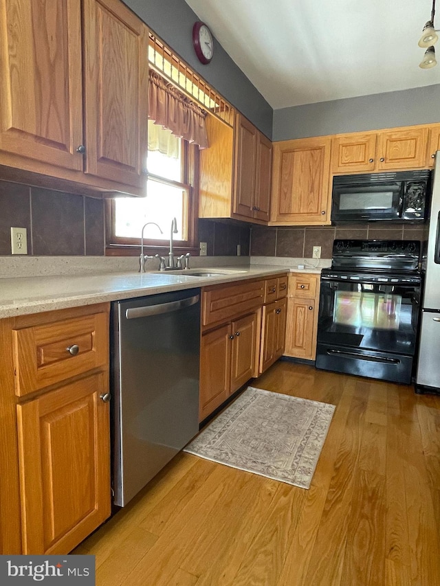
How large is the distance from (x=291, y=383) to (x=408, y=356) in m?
0.96

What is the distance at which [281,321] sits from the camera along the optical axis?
307 cm

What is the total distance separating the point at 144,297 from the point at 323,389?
73.6 inches

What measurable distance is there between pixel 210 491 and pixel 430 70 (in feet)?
10.5

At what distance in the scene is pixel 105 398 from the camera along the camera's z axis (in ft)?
3.75

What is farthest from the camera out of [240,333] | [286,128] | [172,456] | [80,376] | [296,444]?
[286,128]

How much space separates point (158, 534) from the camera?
1.26 m

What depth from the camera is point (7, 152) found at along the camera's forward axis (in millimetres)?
1086

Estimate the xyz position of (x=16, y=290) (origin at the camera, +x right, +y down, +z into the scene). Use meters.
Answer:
(-0.65, -0.01, 1.08)

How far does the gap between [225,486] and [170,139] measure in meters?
2.20

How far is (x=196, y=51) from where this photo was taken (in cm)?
195

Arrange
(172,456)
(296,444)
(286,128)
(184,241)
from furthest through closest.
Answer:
1. (286,128)
2. (184,241)
3. (296,444)
4. (172,456)

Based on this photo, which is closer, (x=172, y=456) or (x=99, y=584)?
(x=99, y=584)

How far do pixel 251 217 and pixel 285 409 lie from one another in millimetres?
1655

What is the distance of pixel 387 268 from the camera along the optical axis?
9.78 ft

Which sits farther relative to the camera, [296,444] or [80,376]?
[296,444]

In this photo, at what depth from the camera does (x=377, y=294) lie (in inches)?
107

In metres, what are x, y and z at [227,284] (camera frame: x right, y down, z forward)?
(0.05, -0.05, 2.01)

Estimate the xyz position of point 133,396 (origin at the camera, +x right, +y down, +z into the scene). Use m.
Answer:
(-0.32, 0.38, 1.26)

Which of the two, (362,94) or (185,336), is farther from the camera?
(362,94)

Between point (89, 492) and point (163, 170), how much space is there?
2.07 metres

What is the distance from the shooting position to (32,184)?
4.88ft

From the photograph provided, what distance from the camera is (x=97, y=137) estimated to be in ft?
4.58
